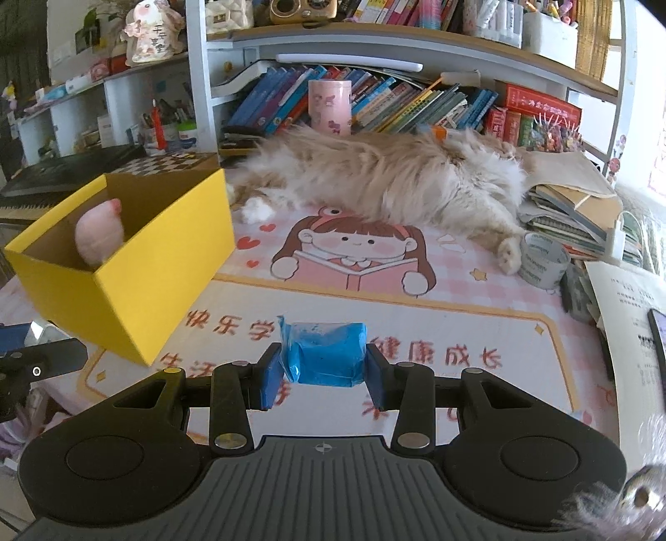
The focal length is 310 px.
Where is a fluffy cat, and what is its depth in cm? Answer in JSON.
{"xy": [383, 178], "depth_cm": 43.5}
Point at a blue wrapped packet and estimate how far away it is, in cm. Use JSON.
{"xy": [325, 354], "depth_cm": 12.3}
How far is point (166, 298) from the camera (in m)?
0.28
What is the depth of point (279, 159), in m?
0.49
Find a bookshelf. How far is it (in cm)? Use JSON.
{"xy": [374, 104], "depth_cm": 58.9}
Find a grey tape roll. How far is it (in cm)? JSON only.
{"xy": [543, 259], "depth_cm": 32.6}
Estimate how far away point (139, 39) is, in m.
0.45
